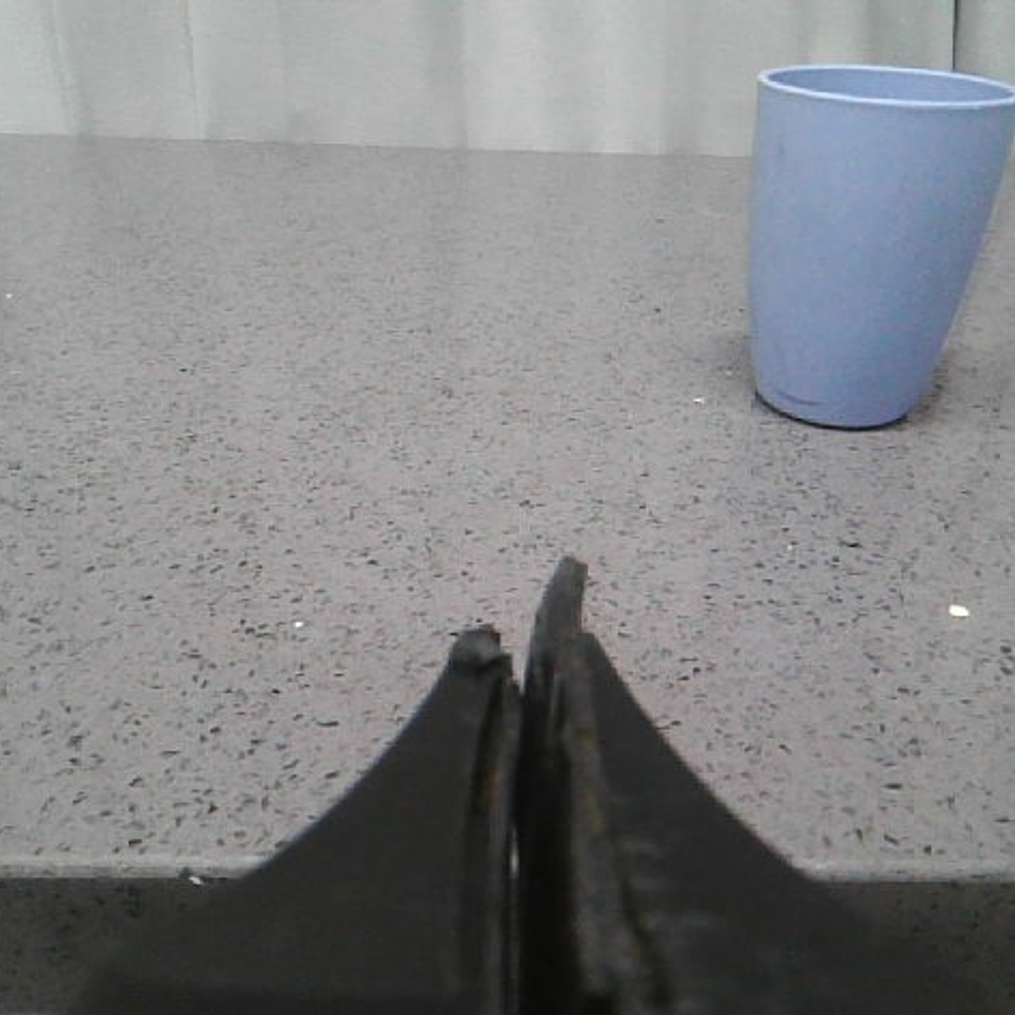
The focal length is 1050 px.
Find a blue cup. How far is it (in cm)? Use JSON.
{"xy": [883, 241], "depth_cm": 31.2}
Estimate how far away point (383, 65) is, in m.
0.733
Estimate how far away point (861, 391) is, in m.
0.344
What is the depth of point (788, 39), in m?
0.730
